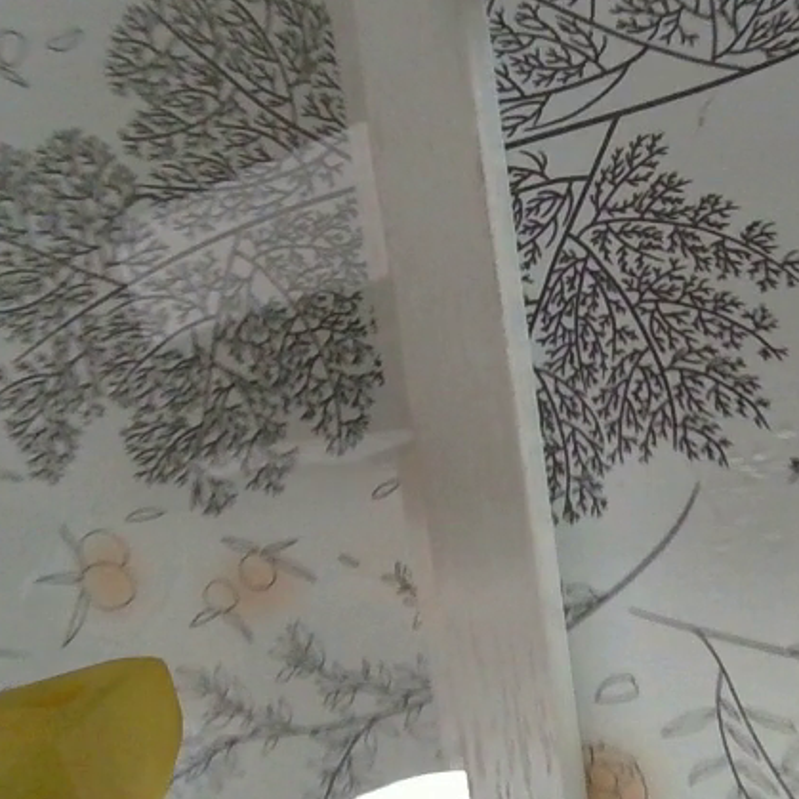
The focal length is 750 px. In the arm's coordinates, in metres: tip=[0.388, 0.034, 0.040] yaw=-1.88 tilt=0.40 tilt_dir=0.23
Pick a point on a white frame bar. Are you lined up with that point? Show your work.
White frame bar: at (475, 473)
Where the gripper would land: (540, 614)
Offset right in the image ≈ -0.010 m
Offset up in the image ≈ 0.023 m
Image right, in the arm's axes = (cos(yaw), sin(yaw)) = (cos(-1.88), sin(-1.88)) = (-0.304, -0.953)
Image up, in the arm's axes = (-sin(yaw), cos(yaw)) = (0.953, -0.304)
Move = offset right × image right + offset up × image up = -0.010 × (-0.304, -0.953) + 0.023 × (0.953, -0.304) = (0.025, 0.003) m
New position = tip + move = (0.388, 0.034) + (0.025, 0.003) = (0.413, 0.037) m
Distance to move = √(0.025² + 0.003²) = 0.025 m
Lined up (within 0.02 m)? 0.025 ≥ 0.02, so no
